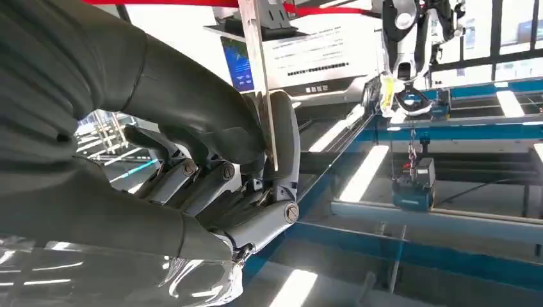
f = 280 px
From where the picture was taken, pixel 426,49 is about 1.74 m away.
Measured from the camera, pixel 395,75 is 1.78 m away.
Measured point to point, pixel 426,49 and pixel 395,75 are 0.24 m apart.
